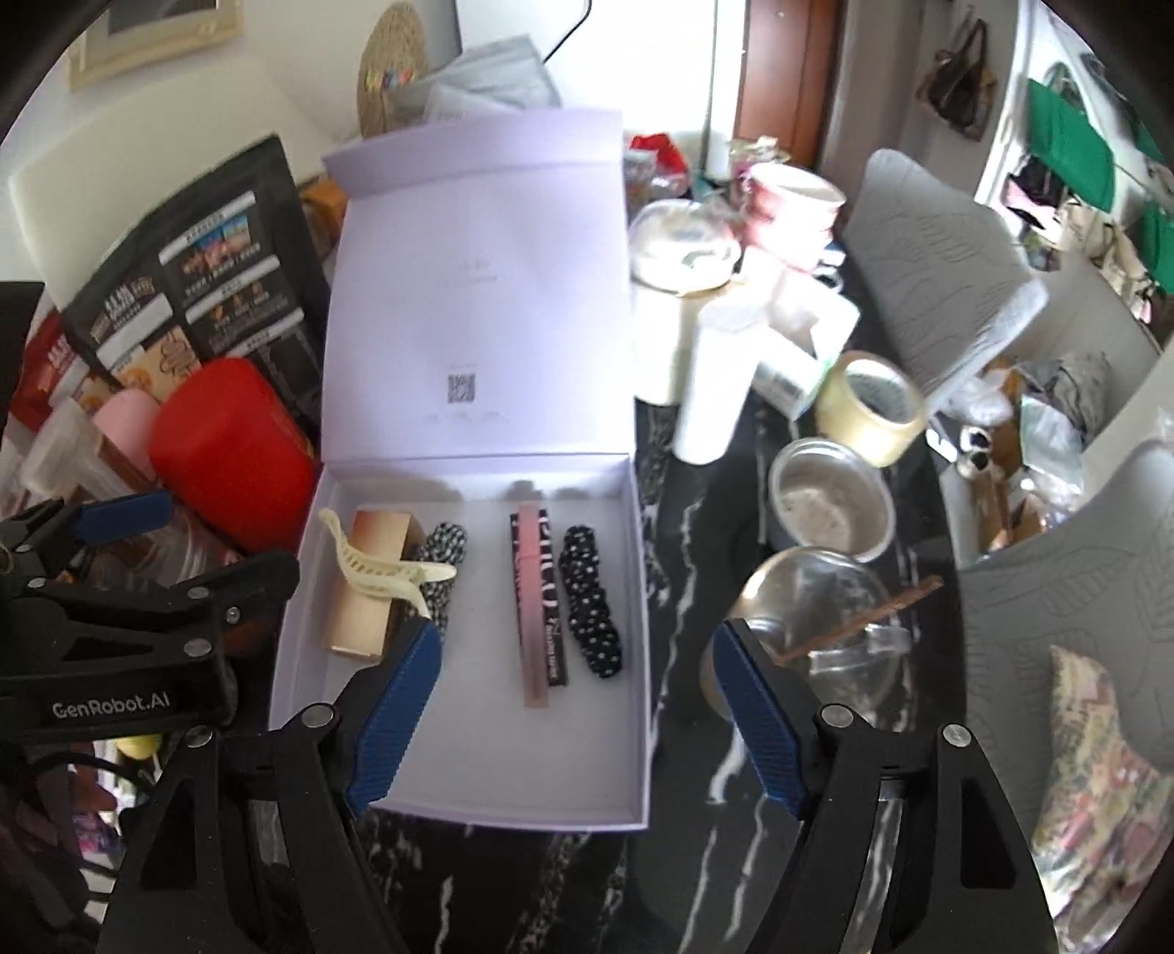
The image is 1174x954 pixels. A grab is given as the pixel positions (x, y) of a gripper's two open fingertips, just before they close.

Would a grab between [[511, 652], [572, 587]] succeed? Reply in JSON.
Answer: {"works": false, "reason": "blocked"}

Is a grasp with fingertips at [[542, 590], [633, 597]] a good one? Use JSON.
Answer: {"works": false, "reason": "finger_hits_object"}

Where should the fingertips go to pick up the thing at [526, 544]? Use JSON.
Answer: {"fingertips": [[504, 612], [575, 602]]}

